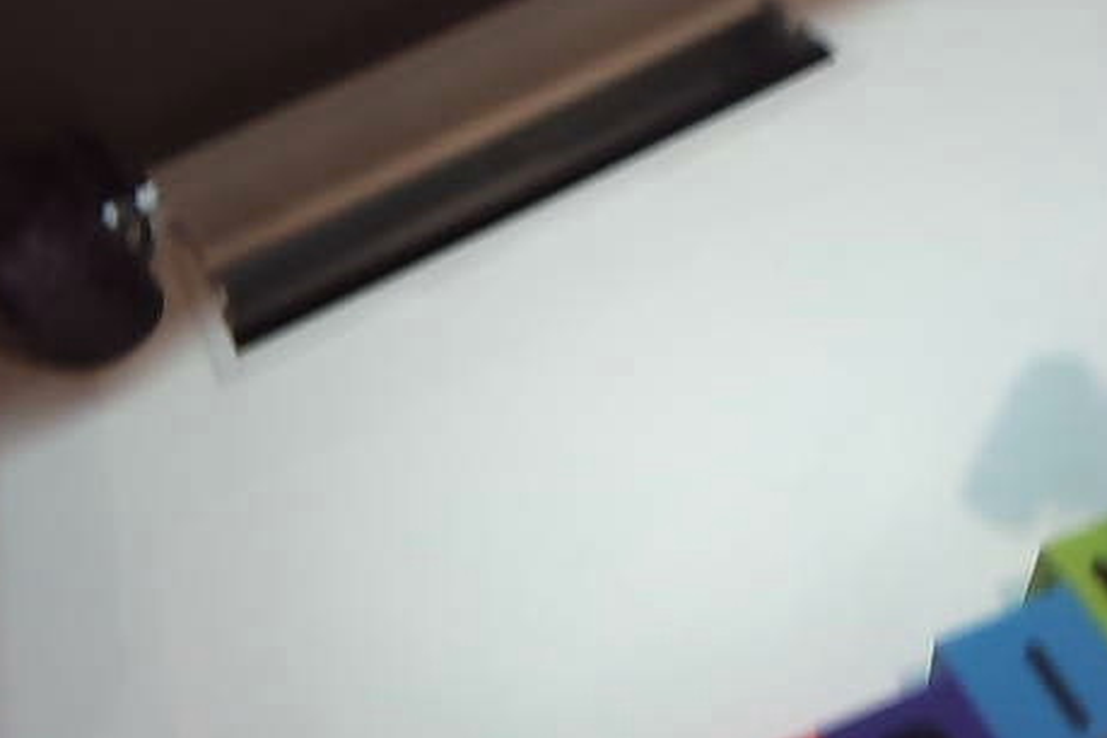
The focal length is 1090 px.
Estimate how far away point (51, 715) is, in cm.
47.6
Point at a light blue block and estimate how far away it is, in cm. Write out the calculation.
Pixel: (1047, 683)
Edge pixels: (989, 728), (1106, 639)
Apparent span = sqrt((1106 - 989)^2 + (728 - 639)^2) = 147 px
Real span: about 5.0 cm
Depth = focal length * real span / apparent span = 1090 * 5.0 / 147 = 37.1 cm
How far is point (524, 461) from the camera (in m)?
0.507
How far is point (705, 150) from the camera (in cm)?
60.3
